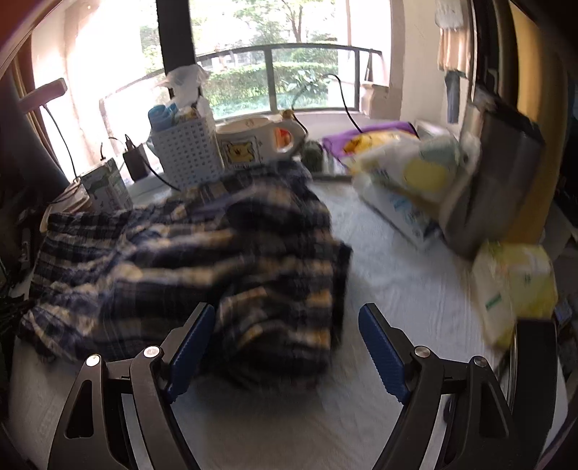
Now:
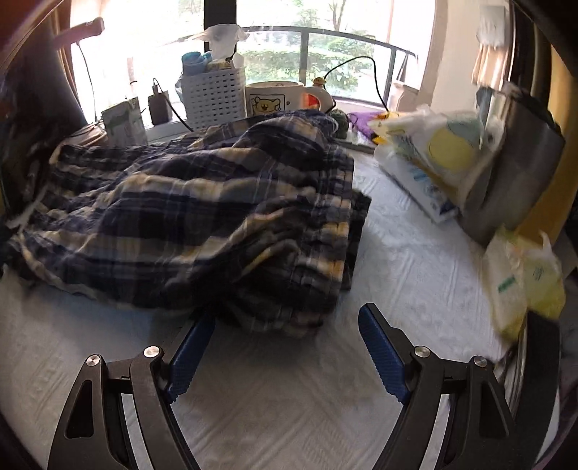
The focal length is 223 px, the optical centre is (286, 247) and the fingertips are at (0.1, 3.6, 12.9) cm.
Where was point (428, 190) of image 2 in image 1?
[409, 217]
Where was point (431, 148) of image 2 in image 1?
[406, 177]
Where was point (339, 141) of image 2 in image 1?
[315, 179]
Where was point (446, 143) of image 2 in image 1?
[421, 171]
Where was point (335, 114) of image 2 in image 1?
[308, 148]
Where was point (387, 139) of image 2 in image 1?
[363, 172]
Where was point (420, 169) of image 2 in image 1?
[399, 195]
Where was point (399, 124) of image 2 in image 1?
[372, 158]
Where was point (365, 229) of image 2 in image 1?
[351, 273]
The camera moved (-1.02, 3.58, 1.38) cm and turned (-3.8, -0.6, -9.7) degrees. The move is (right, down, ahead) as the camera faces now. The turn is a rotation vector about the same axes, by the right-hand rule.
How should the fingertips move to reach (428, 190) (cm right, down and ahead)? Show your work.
Match in image 1: (409, 217)
Lens distortion: too large to triangulate
Depth by eye ≈ 19.0 cm
Right of the camera ≈ 14.7 cm
Down from the camera ≈ -5.9 cm
Offset = (right, down, depth) - fingertips = (14.7, -5.9, 19.0) - (0.1, 3.6, 12.9) = (14.6, -9.5, 6.1) cm
If I closed now, would that point be between the fingertips? no
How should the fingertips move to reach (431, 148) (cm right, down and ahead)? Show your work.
Match in image 1: (406, 177)
Lens distortion: too large to triangulate
Depth by eye ≈ 16.0 cm
Right of the camera ≈ 13.5 cm
Down from the camera ≈ -9.3 cm
Offset = (right, down, depth) - fingertips = (13.5, -9.3, 16.0) - (0.1, 3.6, 12.9) = (13.4, -12.9, 3.1) cm
If I closed now, would that point be between the fingertips? no
